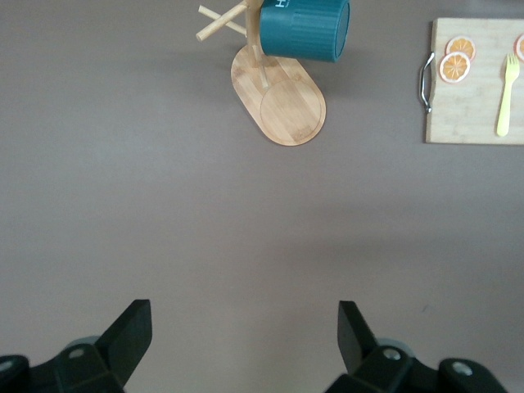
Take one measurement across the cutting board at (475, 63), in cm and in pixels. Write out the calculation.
True size ≈ 23.9 cm
Edge pixels: (474, 144), (477, 19)
Apparent size = √((477 − 474)² + (144 − 19)²) = 125 px
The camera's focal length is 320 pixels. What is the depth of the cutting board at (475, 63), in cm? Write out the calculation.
Depth = focal length × true size ÷ apparent size = 320 × 23.9 ÷ 125 = 61.2 cm
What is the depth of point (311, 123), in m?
0.625
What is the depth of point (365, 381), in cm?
8.8
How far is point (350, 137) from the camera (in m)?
0.640
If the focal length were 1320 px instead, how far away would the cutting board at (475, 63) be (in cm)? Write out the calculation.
Depth = focal length × true size ÷ apparent size = 1320 × 23.9 ÷ 125 = 252.4 cm
